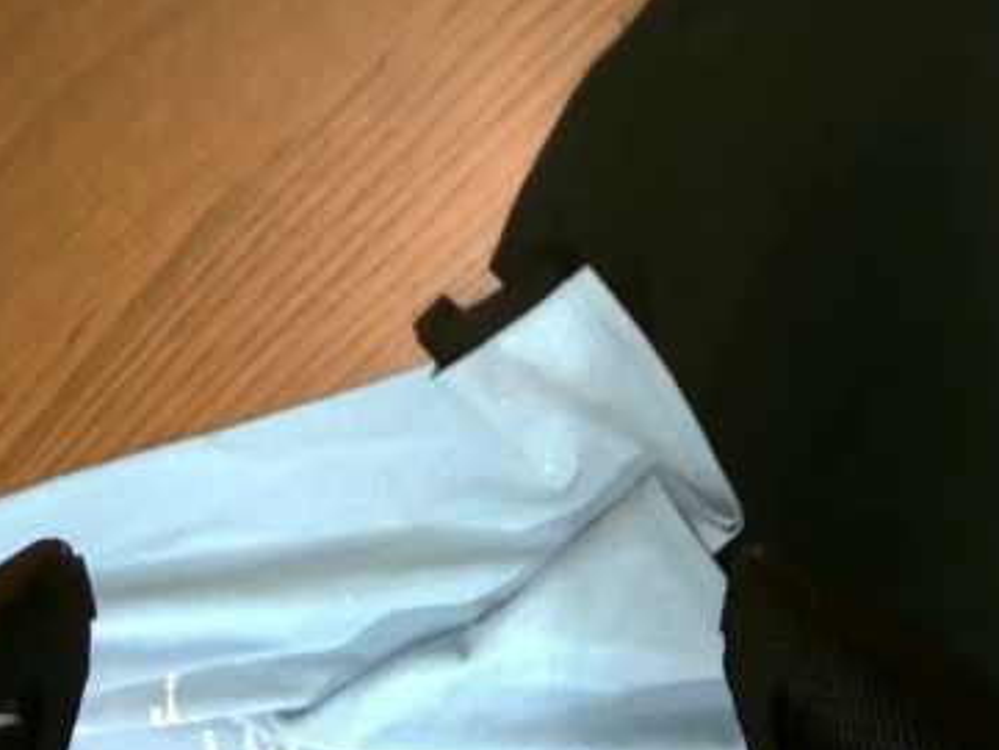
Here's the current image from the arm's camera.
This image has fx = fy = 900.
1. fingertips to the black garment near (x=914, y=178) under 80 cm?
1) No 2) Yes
2
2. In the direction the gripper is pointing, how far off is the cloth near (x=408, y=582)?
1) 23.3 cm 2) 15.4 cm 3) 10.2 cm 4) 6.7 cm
1
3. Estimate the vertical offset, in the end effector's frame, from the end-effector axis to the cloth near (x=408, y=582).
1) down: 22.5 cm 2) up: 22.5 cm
1
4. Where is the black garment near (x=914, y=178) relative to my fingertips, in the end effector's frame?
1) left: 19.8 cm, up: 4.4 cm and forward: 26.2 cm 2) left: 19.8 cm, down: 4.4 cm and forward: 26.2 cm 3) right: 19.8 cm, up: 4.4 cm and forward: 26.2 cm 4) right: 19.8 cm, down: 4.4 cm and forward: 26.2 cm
4
